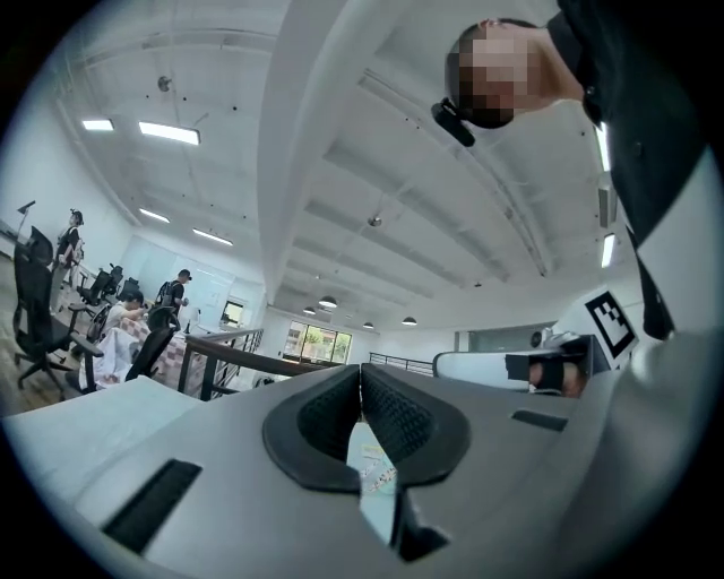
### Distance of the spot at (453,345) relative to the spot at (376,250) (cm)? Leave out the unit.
406.1

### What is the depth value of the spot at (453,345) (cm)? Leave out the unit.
509.5

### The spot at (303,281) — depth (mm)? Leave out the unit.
6272

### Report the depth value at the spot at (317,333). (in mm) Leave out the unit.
7013

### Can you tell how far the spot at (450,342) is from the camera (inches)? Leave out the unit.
204.8

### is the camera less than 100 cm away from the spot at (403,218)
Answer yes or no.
no

